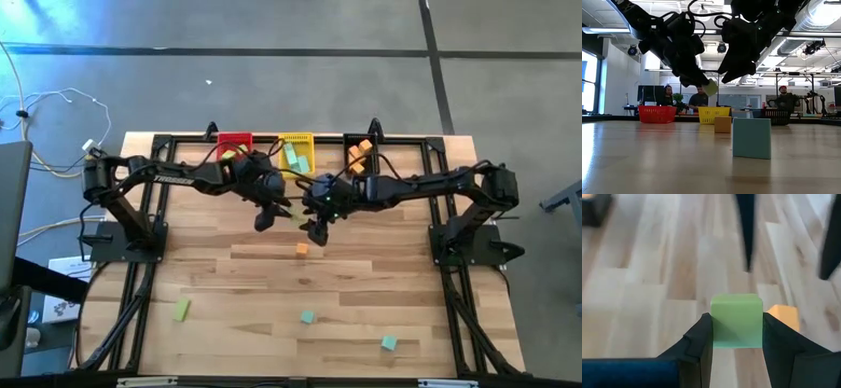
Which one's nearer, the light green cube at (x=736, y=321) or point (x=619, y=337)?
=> light green cube at (x=736, y=321)
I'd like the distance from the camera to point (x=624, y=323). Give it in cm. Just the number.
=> 20.2
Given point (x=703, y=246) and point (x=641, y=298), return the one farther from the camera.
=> point (x=703, y=246)
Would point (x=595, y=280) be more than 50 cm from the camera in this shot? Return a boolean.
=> False
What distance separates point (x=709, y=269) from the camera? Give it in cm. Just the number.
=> 25.7
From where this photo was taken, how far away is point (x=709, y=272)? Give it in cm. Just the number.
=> 25.5
